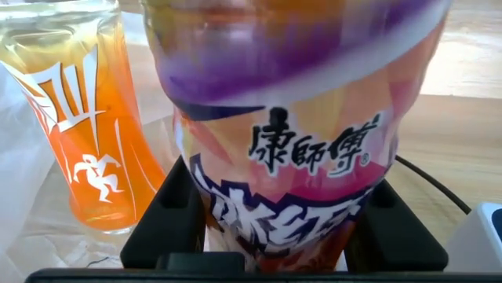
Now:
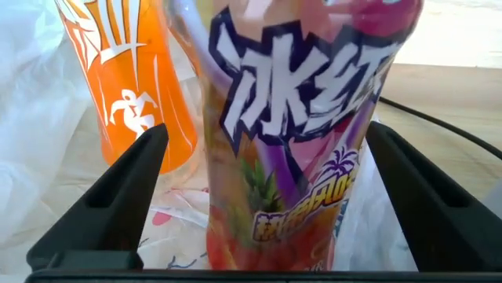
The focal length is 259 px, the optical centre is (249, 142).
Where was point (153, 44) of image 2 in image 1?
[113, 109]
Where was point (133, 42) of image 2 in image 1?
[92, 110]
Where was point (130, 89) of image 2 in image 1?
[90, 153]
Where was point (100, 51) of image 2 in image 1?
[57, 123]
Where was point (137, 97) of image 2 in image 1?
[98, 160]
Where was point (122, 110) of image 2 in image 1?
[85, 170]
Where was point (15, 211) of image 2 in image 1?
out of view
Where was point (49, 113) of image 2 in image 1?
[17, 165]
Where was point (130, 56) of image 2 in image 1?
[89, 124]
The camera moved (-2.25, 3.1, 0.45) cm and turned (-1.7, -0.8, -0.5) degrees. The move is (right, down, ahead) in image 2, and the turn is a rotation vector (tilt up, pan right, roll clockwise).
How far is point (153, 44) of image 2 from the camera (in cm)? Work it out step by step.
Same point in image 1: (113, 109)
Lens distortion: small
Corrected for the turn = (113, 109) rotated by (1.7, 0.8, 0.5) degrees = (117, 100)
Parallax in y = 100 - 44 = 56 px
Pixels from centre = 100 - 142 = -42 px
Depth = (focal length · move down - pixels from centre · move ahead) / parallax = (259 · 3.1 - (-42) · 0.45) / 56 = (802.9 - (-18.9)) / 56 = 821.8 / 56 = 14.7 cm
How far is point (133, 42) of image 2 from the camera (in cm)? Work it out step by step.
Same point in image 1: (92, 110)
Lens distortion: small
Corrected for the turn = (92, 110) rotated by (1.7, 0.8, 0.5) degrees = (97, 101)
Parallax in y = 101 - 42 = 59 px
Pixels from centre = 101 - 142 = -41 px
Depth = (focal length · move down - pixels from centre · move ahead) / parallax = (259 · 3.1 - (-41) · 0.45) / 59 = (802.9 - (-18.45)) / 59 = 821.35 / 59 = 13.9 cm
